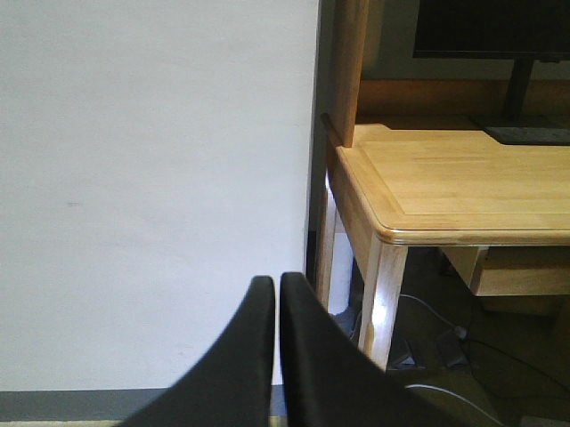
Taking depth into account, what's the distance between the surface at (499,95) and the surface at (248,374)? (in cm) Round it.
Around 108cm, point to point.
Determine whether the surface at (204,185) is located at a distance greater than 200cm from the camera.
No
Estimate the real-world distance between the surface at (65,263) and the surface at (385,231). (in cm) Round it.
It's about 65cm.
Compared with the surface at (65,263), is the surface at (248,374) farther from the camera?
No
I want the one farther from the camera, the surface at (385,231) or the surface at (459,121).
It would be the surface at (459,121).
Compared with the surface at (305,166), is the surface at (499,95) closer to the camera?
No
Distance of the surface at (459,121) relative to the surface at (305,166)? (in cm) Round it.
Roughly 39cm.
